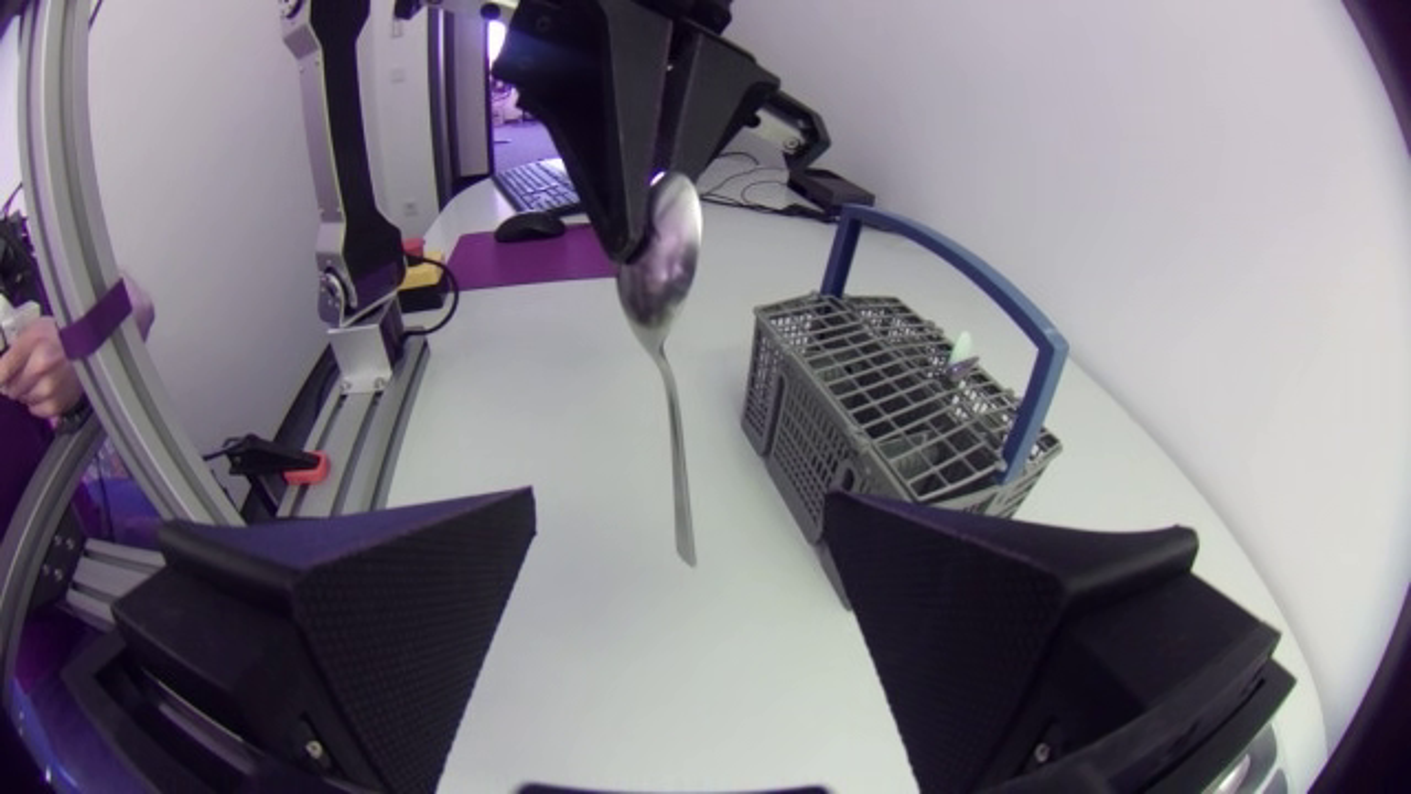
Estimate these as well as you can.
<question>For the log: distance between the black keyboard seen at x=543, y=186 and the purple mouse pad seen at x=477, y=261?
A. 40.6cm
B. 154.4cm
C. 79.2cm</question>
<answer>A</answer>
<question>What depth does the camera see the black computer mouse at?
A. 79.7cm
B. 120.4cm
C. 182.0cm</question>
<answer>A</answer>
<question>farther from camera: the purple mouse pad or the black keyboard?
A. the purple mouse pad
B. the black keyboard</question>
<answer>B</answer>
